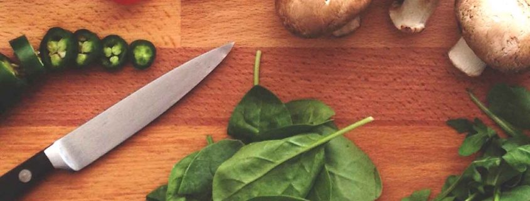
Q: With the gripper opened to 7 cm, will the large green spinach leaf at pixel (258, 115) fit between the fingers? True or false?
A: True
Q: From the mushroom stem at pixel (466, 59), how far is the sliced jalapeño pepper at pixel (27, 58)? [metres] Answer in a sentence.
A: The distance from the mushroom stem at pixel (466, 59) to the sliced jalapeño pepper at pixel (27, 58) is 0.243 m.
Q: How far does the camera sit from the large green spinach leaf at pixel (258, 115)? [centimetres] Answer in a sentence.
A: From the viewpoint of this photo, the large green spinach leaf at pixel (258, 115) is 59.5 cm away.
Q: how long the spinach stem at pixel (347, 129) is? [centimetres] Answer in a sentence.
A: Judging from the image, the spinach stem at pixel (347, 129) is about 3.5 cm long.
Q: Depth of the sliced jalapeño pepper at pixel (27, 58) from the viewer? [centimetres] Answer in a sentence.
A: In this image, the depth of the sliced jalapeño pepper at pixel (27, 58) is roughly 59.3 cm.
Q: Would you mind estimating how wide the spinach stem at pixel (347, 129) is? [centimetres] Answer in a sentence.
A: The spinach stem at pixel (347, 129) is approximately 0.3 cm in width.
